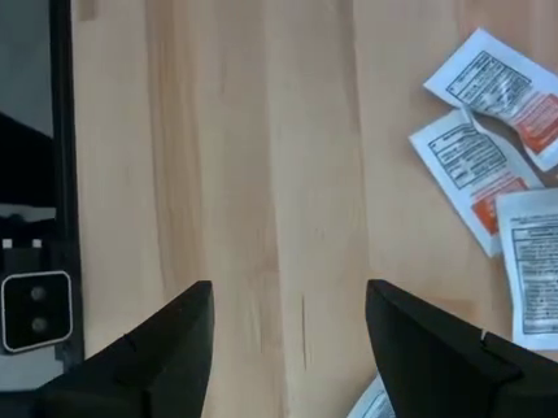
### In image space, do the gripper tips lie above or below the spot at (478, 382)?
In the frame, the gripper tips are above the spot at (478, 382).

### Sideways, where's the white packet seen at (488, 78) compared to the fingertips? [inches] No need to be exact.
Lining my fingers up with the white packet seen at (488, 78) takes a sideways move of 3 in right.

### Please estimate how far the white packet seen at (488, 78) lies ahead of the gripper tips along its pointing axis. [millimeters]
Counting only the direction the gripper points, the white packet seen at (488, 78) is ahead of the jaw tips by 93 mm.

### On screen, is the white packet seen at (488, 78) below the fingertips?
No.

